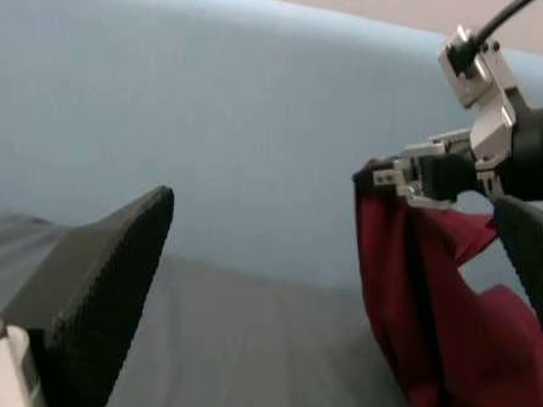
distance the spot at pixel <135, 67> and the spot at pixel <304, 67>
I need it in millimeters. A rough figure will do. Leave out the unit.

296

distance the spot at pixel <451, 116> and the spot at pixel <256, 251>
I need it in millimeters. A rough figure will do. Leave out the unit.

407

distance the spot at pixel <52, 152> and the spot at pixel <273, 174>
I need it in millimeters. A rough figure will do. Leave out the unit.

404

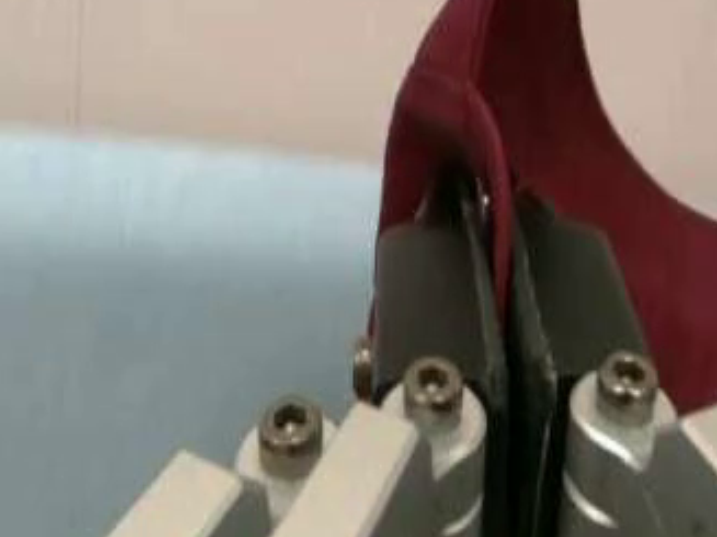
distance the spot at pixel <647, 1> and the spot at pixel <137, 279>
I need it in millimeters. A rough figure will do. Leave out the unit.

486

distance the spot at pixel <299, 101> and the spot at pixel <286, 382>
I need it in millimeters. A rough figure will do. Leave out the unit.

178

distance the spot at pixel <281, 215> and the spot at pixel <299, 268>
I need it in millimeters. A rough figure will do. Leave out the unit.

31

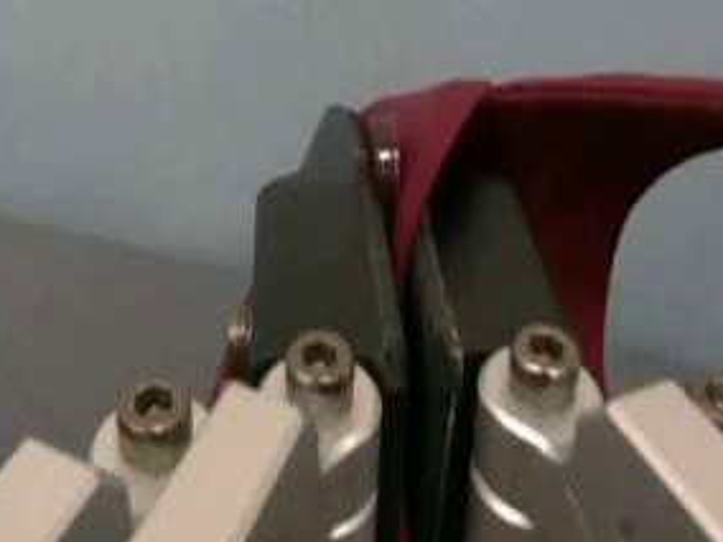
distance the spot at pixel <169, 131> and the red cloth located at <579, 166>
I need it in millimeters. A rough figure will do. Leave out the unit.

373

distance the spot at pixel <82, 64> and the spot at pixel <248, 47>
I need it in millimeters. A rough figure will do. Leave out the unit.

95

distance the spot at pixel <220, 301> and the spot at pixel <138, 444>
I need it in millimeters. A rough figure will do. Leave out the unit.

407

